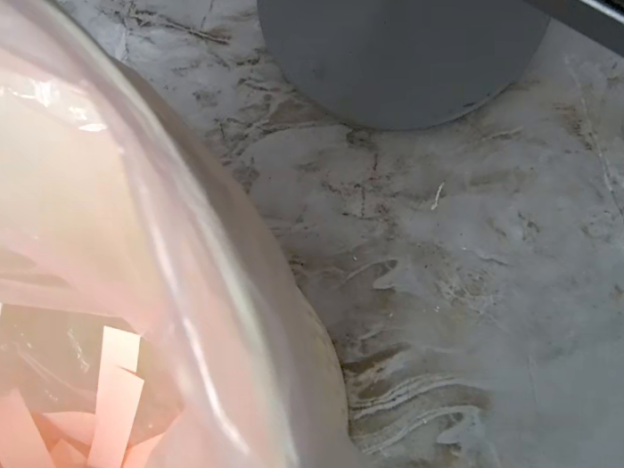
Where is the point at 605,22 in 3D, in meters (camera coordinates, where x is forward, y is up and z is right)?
(0.185, 0.062, 0.092)

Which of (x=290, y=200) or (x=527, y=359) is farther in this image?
(x=290, y=200)

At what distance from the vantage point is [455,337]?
14.53 inches

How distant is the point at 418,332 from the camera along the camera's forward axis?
37.3cm

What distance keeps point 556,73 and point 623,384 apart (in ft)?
0.593

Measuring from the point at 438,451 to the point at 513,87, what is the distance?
0.711ft

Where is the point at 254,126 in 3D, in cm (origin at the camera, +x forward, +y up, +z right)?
(41.0, 7.0, -3.9)

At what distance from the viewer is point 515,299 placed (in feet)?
1.200

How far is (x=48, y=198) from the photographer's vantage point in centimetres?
16.0

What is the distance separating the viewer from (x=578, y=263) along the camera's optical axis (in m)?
0.362

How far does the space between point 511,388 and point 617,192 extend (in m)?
0.128

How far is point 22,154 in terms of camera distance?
5.90 inches

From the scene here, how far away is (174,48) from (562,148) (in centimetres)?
27.3

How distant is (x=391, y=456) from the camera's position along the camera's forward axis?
0.365 metres

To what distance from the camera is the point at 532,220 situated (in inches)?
14.58

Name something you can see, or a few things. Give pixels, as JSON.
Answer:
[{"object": "clear plastic liner", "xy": [171, 258]}]
